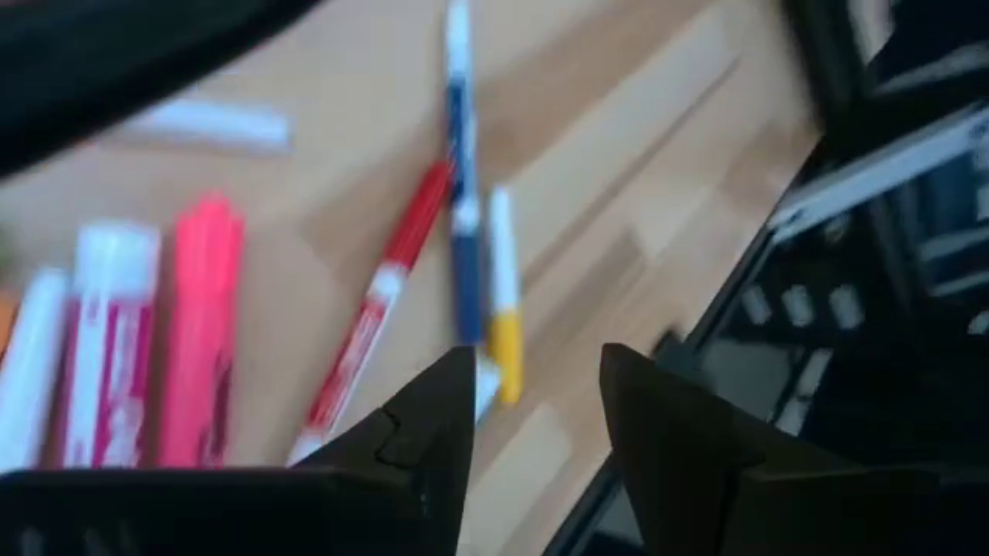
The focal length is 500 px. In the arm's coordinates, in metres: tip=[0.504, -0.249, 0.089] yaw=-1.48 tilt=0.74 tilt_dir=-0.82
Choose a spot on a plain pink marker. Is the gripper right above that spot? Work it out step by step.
Plain pink marker: pixel (210, 224)
Going straight down, the gripper lands at: (379, 351)
Gap right in the picture: about -0.058 m
Gap up in the picture: about 0.039 m
Picture right, in the arm's axes = (cos(yaw), sin(yaw)) = (cos(-1.48), sin(-1.48)) = (0.091, -0.996)
Picture up, in the arm's axes = (-sin(yaw), cos(yaw)) = (0.996, 0.091)
Move = gap right * picture right + gap up * picture up = -0.058 * (0.091, -0.996) + 0.039 * (0.996, 0.091) = (0.034, 0.061) m
New position = tip + move = (0.504, -0.249) + (0.034, 0.061) = (0.538, -0.188) m
Distance to move = sqrt(0.034^2 + 0.061^2) = 0.070 m
Lined up (within 0.02 m)? 0.070 >= 0.02, so no
